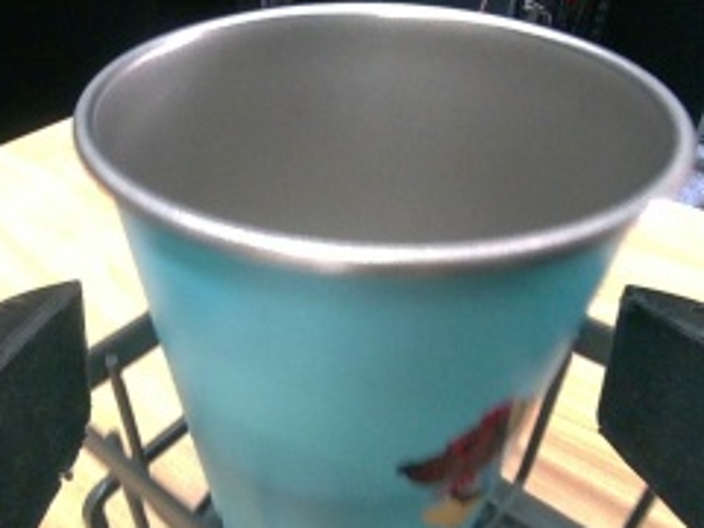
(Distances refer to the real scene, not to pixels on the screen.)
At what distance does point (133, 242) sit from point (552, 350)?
0.195 ft

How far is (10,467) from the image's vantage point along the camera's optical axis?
66mm

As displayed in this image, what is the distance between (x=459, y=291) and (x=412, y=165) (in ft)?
0.240

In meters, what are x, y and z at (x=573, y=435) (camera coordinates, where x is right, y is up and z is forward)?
(0.083, -0.065, 0.248)

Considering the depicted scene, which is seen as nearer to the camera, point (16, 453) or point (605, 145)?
point (16, 453)

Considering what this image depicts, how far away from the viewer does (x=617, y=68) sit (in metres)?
0.107

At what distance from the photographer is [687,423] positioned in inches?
3.17

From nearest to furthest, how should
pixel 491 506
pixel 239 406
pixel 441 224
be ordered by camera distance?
pixel 239 406 < pixel 441 224 < pixel 491 506

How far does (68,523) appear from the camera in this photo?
0.202m

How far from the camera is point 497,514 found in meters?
0.170

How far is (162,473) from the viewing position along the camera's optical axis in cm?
22.4

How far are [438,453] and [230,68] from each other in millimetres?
81

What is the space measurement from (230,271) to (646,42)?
1850mm

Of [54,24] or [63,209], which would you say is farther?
[54,24]

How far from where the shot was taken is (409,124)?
0.135 metres

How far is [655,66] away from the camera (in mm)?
1642

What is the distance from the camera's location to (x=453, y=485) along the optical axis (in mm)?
102

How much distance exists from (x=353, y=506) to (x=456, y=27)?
0.090 meters

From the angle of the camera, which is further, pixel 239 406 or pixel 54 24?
pixel 54 24

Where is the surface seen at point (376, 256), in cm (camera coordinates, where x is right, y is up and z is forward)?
(0.2, 0.1, 6.3)

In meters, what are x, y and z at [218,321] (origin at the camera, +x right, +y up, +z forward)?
(-0.017, -0.007, 0.078)

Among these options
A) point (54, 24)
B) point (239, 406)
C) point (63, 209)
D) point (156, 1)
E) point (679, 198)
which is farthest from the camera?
point (679, 198)

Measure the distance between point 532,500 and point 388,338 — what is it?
0.128 m
